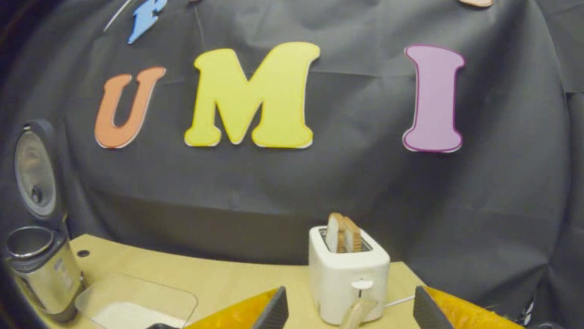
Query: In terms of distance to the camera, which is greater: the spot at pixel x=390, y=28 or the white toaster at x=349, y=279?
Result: the spot at pixel x=390, y=28
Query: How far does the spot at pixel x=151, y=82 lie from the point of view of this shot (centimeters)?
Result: 69.3 cm
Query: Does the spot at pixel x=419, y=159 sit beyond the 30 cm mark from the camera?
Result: yes
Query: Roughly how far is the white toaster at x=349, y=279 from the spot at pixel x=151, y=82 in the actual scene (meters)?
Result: 0.834 m
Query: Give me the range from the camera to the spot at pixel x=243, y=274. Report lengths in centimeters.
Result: 57.0 cm
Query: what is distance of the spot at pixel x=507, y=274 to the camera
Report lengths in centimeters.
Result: 41.2 cm
